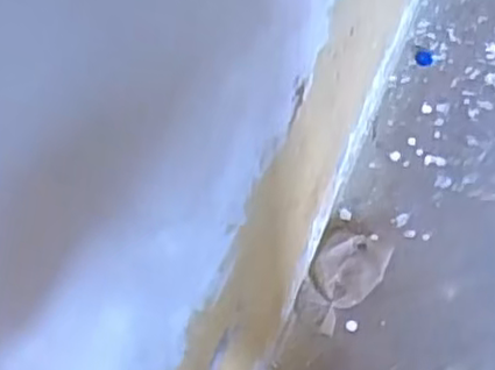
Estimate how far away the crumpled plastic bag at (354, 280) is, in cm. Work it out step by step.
Opposite edges: (365, 231), (322, 333)
Real span ≈ 21.9 cm
Span in the image = √((365 - 322)² + (333 - 231)²) = 111 px
Focal length ≈ 820 px
Distance from the camera = focal length × real span / span in the image = 820 × 21.9 / 111 = 161.8 cm
